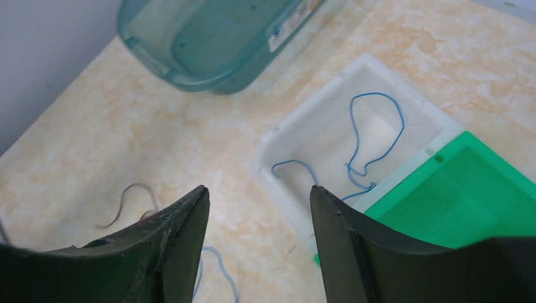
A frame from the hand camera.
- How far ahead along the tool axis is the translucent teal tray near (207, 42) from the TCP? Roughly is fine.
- 14 in
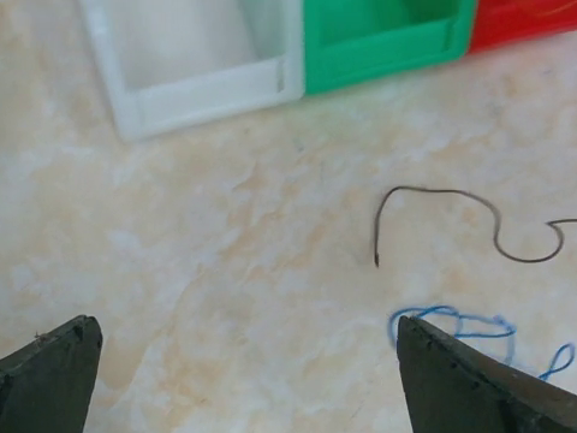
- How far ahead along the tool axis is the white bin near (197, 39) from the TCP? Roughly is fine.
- 11 in
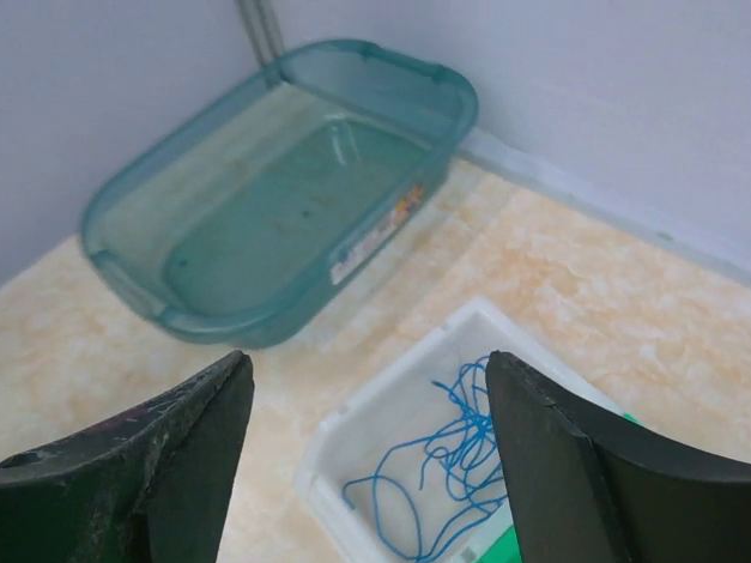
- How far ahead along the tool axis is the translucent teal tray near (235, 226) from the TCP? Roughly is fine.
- 13 in
